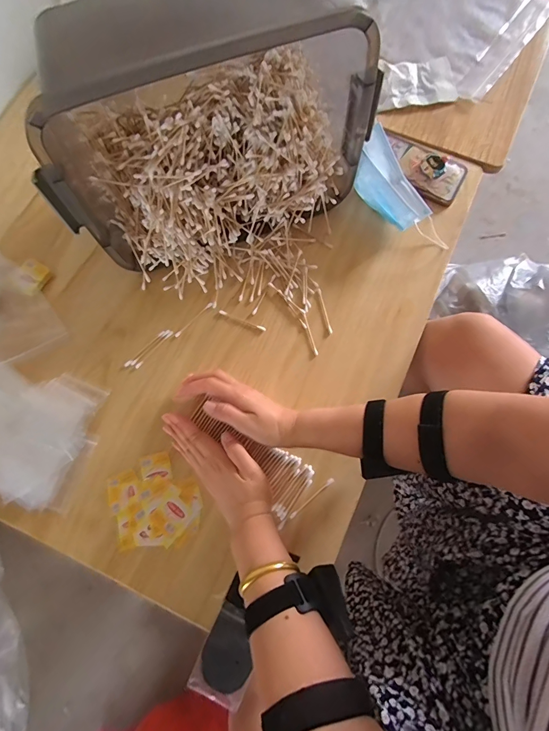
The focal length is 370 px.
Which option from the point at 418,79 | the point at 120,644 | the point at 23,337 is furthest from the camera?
the point at 120,644

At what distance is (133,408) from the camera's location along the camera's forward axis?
0.501 meters

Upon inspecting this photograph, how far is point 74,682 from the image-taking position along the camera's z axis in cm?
85.5

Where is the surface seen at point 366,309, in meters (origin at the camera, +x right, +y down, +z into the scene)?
(0.134, -0.081, 0.534)

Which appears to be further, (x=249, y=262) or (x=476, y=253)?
(x=476, y=253)

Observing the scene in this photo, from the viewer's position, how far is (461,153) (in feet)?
2.013

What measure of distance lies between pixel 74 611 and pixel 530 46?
5.001ft

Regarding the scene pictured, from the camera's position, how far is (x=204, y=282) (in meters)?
0.540

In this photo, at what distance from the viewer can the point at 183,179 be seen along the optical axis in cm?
47.1

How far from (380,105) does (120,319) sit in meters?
0.553

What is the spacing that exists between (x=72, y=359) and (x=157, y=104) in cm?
36.5

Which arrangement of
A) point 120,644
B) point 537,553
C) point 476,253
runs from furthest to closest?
point 476,253, point 120,644, point 537,553

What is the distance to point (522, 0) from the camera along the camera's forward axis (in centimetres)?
69.4

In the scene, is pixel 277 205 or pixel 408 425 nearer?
pixel 408 425

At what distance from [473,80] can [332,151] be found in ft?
1.148

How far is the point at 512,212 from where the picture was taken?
117.4 centimetres

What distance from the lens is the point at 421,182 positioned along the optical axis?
1.893 feet

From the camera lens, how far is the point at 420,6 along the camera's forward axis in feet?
2.196

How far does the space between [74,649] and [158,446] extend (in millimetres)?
760

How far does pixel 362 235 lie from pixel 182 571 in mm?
536

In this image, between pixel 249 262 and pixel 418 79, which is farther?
pixel 418 79

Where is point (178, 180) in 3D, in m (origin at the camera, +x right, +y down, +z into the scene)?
(-0.124, -0.238, 0.472)

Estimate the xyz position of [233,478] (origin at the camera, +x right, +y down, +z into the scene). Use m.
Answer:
(-0.047, 0.128, 0.416)
